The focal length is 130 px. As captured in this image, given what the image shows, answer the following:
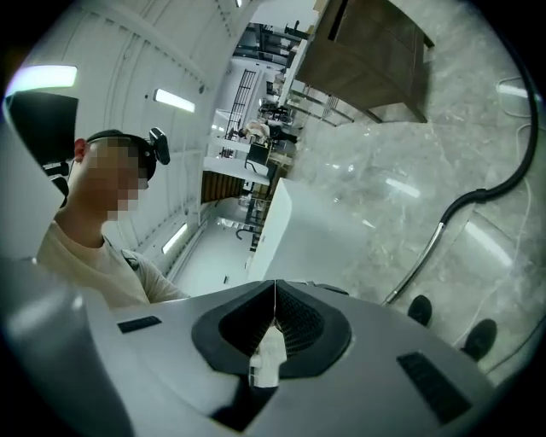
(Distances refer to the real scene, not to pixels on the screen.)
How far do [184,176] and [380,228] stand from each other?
12.752 feet

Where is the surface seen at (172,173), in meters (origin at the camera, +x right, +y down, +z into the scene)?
(-2.324, -1.013, 2.401)

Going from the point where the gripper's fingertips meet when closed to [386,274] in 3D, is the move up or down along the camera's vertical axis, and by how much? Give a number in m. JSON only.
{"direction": "down", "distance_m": 0.253}

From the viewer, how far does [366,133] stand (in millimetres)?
859

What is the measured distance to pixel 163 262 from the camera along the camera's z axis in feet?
8.496

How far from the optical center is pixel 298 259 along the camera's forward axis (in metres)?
0.736

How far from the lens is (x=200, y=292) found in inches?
120.35

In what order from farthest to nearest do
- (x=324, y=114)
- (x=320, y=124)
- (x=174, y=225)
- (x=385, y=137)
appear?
1. (x=174, y=225)
2. (x=320, y=124)
3. (x=324, y=114)
4. (x=385, y=137)

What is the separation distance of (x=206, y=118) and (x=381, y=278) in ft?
15.074

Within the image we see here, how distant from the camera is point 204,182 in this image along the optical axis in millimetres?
3981

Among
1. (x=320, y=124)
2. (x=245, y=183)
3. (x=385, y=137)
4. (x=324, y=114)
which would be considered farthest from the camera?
(x=245, y=183)

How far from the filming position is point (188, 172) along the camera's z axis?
3.018 metres

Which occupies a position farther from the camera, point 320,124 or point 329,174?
point 320,124

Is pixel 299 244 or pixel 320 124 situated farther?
pixel 320 124

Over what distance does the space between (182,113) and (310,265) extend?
348.9 cm

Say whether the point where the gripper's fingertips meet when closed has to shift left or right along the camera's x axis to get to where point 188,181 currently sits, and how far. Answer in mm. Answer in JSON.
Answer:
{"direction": "left", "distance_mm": 2400}

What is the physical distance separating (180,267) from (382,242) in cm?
444.5

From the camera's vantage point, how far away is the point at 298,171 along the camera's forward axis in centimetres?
257.5

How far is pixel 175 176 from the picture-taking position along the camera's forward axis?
8.292 ft

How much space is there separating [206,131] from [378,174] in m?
4.263

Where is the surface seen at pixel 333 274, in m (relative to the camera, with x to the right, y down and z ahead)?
(0.400, 0.388, 0.816)

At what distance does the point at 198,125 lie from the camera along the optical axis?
2.644 metres

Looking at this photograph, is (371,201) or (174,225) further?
(174,225)

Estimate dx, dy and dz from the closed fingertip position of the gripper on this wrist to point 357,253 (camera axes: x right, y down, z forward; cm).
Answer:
(53.8, 17.3, 64.4)

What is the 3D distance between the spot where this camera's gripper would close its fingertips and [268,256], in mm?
756

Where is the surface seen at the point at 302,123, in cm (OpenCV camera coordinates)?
(71.7, -253.3, 296.6)

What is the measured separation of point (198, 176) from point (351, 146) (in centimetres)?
397.9
